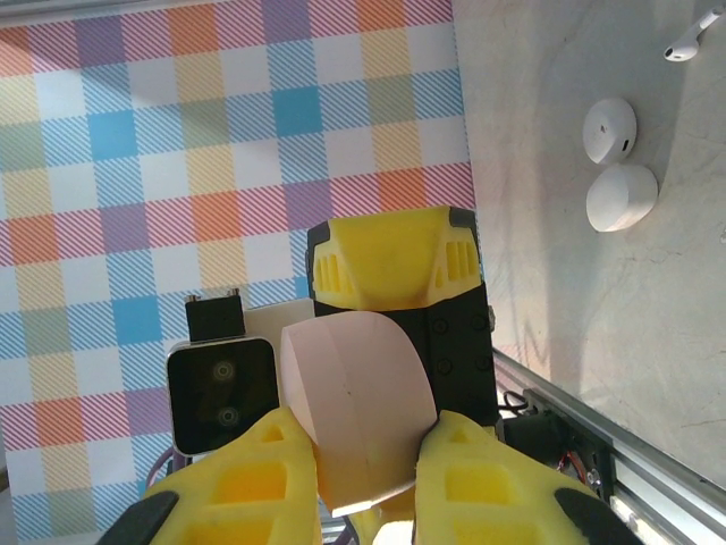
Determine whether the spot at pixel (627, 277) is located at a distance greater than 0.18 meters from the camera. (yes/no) yes
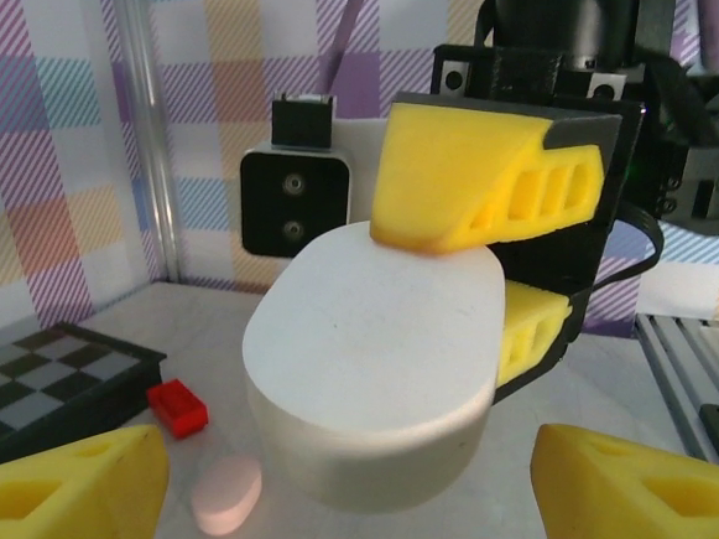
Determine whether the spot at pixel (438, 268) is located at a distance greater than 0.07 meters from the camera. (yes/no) yes
